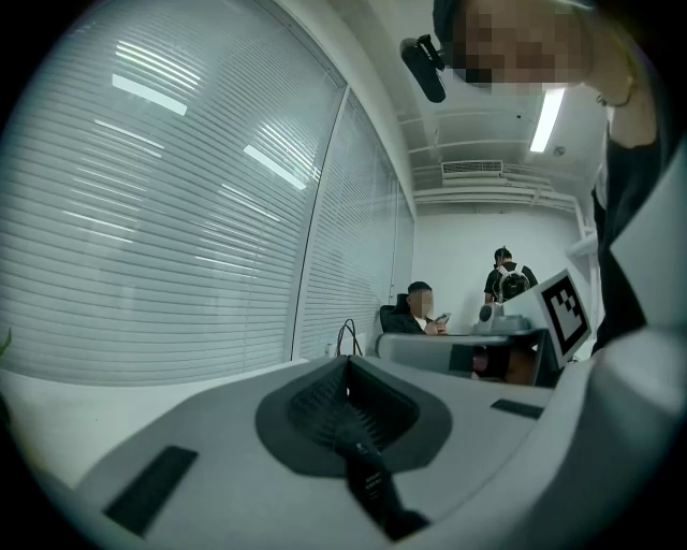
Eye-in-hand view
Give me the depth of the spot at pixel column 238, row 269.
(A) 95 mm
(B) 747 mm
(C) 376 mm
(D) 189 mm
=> C
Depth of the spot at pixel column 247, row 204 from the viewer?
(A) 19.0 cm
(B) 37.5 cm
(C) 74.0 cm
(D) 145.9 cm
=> B
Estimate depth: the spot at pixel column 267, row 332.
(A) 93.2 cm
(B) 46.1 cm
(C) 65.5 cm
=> B
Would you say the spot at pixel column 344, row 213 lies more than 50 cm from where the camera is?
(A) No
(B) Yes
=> B
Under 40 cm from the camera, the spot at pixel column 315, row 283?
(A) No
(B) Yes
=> A
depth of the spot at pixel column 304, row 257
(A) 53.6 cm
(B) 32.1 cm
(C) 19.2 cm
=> A
